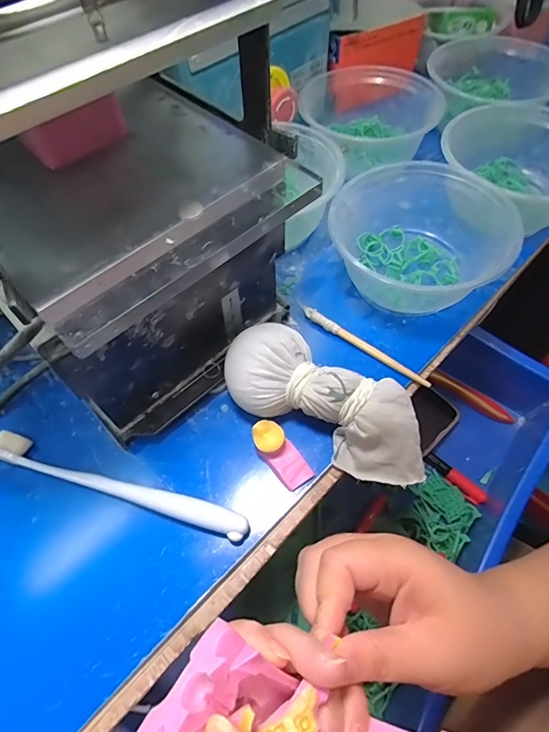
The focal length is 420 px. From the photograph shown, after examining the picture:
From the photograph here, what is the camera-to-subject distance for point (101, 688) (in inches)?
8.66

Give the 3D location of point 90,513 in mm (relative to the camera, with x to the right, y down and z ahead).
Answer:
(-118, 94, 265)

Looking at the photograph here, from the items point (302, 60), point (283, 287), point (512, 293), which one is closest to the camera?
point (283, 287)

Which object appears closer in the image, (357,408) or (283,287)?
(357,408)

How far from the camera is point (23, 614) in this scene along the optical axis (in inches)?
9.47

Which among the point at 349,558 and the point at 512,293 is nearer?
the point at 349,558

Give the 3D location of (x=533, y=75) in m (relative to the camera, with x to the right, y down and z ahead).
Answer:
(0.273, -0.306, 0.439)

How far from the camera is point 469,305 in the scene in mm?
343

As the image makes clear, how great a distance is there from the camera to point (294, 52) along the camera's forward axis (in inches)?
15.34

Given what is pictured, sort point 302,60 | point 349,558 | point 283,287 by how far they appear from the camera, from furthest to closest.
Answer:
point 302,60 > point 283,287 > point 349,558

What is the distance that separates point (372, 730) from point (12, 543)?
0.227 meters

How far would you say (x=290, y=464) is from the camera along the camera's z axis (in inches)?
10.83

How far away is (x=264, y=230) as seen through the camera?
199 mm

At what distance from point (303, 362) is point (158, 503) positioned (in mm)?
129

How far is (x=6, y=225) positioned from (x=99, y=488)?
6.44 inches

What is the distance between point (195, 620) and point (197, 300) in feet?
0.607

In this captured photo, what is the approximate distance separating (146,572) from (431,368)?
24.3 centimetres

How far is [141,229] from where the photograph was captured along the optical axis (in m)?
0.183

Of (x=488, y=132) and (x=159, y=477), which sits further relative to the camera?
(x=488, y=132)

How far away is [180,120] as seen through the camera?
0.227 metres

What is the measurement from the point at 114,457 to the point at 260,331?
13.4 cm

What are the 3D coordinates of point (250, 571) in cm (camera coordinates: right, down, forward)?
(-1.5, 12.5, 25.2)

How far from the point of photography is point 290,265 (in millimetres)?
374
